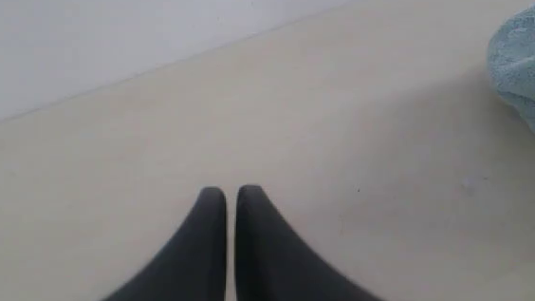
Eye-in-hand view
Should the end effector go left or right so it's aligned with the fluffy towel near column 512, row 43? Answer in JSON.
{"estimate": "right"}
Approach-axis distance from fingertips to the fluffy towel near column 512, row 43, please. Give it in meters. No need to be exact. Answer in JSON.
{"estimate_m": 0.29}
